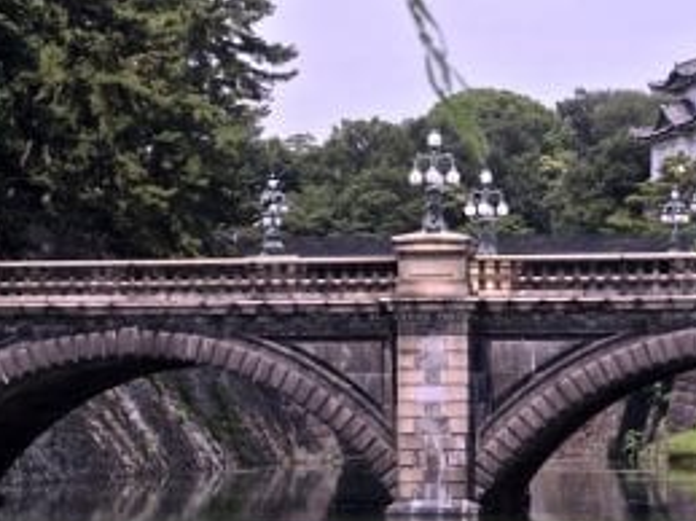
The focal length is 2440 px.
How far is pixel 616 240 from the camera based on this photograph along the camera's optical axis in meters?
70.4

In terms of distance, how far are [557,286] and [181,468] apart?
27.2m

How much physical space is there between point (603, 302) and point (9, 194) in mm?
19803

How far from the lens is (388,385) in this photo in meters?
43.6

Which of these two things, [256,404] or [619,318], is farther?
[256,404]

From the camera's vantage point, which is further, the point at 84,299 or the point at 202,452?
the point at 202,452

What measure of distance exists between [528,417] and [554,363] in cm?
106

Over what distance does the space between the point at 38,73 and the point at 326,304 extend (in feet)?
59.2

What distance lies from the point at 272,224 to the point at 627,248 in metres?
23.1

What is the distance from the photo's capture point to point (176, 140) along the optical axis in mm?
63798

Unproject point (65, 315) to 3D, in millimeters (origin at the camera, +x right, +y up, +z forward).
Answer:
(-5074, -985, 44189)

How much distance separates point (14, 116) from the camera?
59117 millimetres

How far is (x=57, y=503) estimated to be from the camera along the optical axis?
5488 cm

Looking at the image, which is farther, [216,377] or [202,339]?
[216,377]

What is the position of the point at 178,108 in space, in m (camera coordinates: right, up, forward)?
(-4.36, 3.90, 62.84)

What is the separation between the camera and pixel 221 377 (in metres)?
77.2

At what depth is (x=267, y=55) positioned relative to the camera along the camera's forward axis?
253ft

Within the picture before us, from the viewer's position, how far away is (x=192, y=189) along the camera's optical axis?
64.8 metres

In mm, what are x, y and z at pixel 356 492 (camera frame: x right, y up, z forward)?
(206, -5820, 61732)

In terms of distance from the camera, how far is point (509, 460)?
43.4 meters

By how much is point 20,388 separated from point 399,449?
7328mm
